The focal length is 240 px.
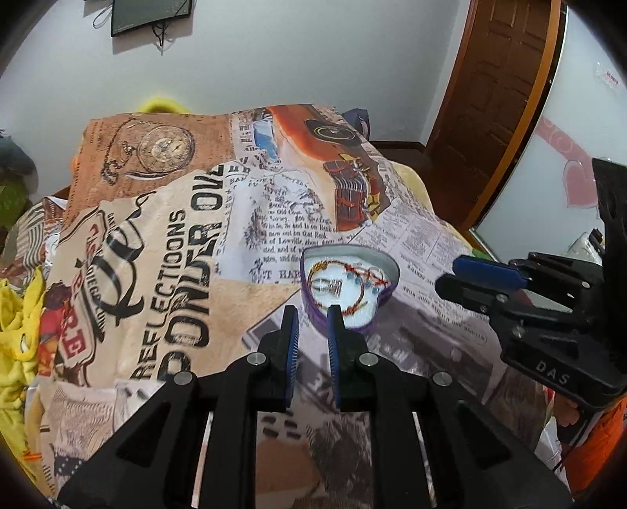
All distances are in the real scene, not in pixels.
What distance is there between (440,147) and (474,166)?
37.9 centimetres

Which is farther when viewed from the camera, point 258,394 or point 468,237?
point 468,237

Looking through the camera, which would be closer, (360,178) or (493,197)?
(360,178)

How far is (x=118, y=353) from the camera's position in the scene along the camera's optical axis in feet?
0.451

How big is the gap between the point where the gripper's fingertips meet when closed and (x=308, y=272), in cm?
10.3

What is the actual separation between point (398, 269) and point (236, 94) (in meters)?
1.272

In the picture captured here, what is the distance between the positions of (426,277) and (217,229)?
250 mm

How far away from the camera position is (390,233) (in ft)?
1.006

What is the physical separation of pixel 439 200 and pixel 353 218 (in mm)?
1452

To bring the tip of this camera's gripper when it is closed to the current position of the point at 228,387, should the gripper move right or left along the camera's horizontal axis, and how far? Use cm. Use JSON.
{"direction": "left", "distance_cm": 2.6}

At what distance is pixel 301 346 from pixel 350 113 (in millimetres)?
1426

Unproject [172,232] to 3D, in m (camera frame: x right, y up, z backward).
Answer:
(-0.166, 0.024, -0.246)

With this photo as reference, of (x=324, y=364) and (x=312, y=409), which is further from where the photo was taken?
(x=324, y=364)

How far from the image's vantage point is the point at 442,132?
1657 millimetres

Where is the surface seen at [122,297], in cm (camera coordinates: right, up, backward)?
(-19.8, -4.6, -18.6)

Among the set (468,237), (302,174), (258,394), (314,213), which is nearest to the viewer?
(258,394)

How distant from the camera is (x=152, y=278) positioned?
0.202m

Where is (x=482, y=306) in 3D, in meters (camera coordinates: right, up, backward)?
(0.095, -0.030, -0.110)

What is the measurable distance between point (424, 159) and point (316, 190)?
6.557ft

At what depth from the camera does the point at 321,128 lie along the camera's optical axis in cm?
58.3

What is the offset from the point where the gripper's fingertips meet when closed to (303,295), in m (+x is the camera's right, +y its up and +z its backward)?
(-0.010, -0.006, -0.093)

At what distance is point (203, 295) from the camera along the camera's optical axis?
19.9cm

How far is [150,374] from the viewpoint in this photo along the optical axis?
0.125 meters

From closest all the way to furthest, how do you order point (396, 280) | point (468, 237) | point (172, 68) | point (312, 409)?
point (312, 409) → point (396, 280) → point (172, 68) → point (468, 237)

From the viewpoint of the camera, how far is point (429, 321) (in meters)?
0.222

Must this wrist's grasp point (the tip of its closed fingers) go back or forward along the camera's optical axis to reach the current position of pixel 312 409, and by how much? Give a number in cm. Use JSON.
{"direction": "forward", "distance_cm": 2.9}

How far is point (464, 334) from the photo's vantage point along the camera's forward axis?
8.13 inches
